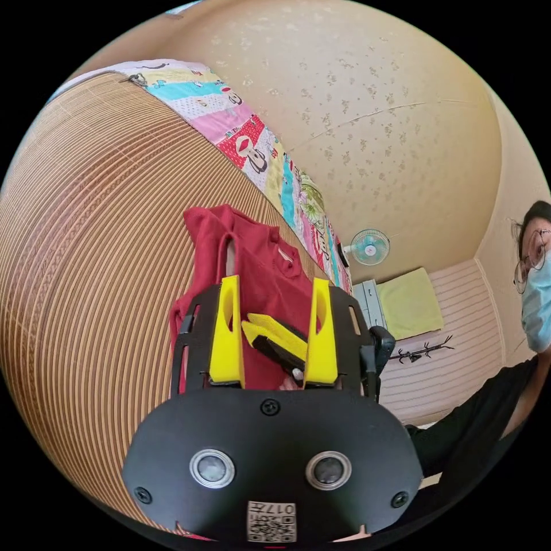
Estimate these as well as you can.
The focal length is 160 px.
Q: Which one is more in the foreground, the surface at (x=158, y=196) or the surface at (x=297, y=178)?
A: surface at (x=158, y=196)
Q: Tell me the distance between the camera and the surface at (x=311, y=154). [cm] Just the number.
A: 103.9
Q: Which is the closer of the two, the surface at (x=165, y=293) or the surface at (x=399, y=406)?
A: surface at (x=165, y=293)
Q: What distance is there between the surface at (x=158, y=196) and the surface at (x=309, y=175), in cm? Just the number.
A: 134.8
